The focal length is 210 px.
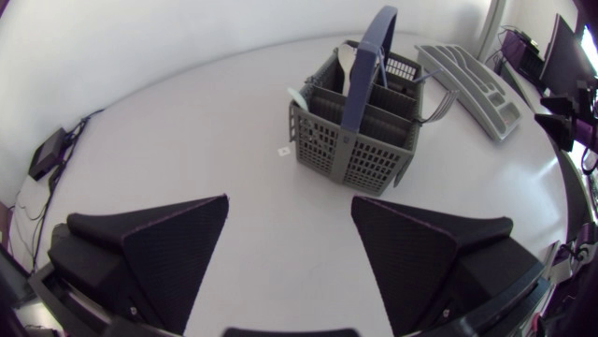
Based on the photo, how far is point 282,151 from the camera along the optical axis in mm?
348

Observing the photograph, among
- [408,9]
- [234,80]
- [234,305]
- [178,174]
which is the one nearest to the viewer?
[234,305]

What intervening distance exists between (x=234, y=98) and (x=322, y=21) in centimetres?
39.0

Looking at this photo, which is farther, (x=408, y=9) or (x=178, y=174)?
(x=408, y=9)

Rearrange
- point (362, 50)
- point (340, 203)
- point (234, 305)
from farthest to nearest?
point (340, 203), point (234, 305), point (362, 50)

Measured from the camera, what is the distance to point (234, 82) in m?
0.468

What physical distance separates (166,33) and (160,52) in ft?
0.200

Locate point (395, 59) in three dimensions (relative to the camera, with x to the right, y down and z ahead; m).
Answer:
(0.187, -0.166, 0.317)

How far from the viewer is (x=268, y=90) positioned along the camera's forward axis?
443 millimetres

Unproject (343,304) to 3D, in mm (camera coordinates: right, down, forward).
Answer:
(66, 188, 209)

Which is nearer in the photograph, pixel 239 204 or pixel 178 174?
pixel 239 204

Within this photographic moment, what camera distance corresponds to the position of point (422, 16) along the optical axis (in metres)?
0.627

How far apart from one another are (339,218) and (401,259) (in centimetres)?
22.5

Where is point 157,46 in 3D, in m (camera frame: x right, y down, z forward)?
(-0.361, -0.289, 0.440)

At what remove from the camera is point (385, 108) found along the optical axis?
0.935 feet

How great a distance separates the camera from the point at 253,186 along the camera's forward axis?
0.313m

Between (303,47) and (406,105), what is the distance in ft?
1.308

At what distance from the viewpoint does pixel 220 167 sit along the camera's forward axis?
33.5 centimetres

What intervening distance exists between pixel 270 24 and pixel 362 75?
0.485 m

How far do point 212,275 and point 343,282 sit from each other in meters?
0.171

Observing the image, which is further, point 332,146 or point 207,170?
point 207,170

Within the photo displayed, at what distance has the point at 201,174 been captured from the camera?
32.9 cm

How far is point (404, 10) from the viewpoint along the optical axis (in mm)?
593
